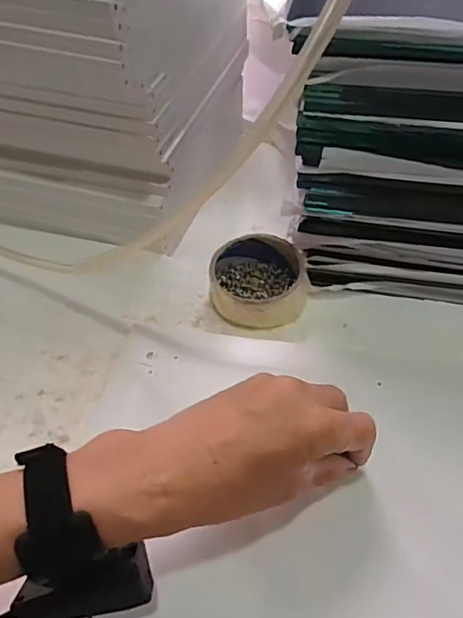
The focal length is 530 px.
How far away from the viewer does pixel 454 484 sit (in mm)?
357

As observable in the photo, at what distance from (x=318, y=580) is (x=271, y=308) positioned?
21.3 centimetres

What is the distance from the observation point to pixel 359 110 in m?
0.38

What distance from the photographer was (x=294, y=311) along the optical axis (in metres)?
0.47

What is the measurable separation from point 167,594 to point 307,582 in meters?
0.09

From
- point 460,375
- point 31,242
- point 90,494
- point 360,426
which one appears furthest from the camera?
point 31,242

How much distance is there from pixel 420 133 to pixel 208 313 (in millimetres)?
228

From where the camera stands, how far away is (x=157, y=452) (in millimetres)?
282

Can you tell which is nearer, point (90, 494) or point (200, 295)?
point (90, 494)

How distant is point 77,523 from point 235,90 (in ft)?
1.80

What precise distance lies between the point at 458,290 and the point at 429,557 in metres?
0.24

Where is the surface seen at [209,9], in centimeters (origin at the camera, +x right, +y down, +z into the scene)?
(-1.9, -28.0, 51.8)

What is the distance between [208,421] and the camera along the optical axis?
295 mm

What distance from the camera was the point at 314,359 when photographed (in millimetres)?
447

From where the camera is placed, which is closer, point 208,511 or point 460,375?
point 208,511

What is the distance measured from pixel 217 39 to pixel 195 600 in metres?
0.50

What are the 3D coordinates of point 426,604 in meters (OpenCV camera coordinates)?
(0.121, 0.183, 0.315)

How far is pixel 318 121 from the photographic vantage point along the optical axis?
1.252 feet

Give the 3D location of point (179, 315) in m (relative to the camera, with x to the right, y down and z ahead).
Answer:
(-0.046, 0.007, 0.484)

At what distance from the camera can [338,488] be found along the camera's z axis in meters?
0.36

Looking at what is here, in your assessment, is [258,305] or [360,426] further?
[258,305]

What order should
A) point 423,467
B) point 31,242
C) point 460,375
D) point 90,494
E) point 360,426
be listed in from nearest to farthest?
point 90,494 → point 360,426 → point 423,467 → point 460,375 → point 31,242

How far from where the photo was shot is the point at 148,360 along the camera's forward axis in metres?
0.44
